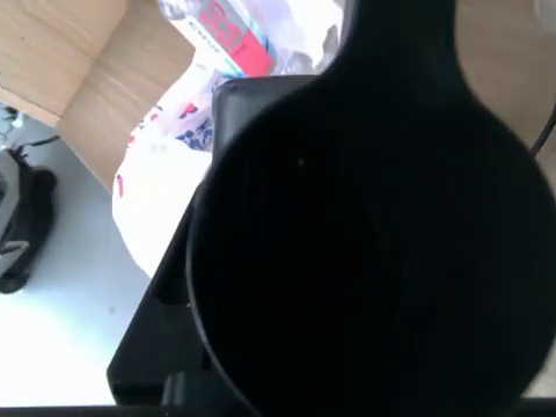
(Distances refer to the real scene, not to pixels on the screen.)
[request] How far does pixel column 53, row 103 sit from pixel column 12, row 63?
[reply] ~8.8 cm.
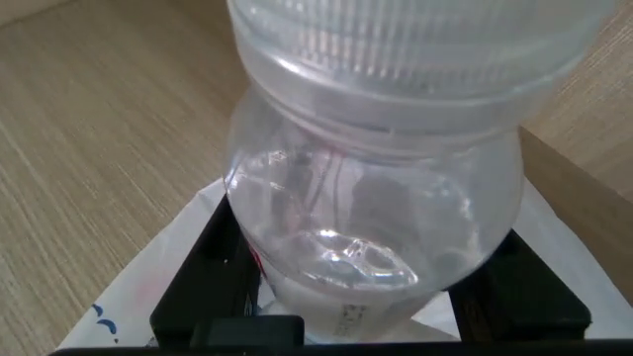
[request] How far does pixel column 50, row 335 sit from pixel column 182, row 138?
[reply] ~14.8 cm.
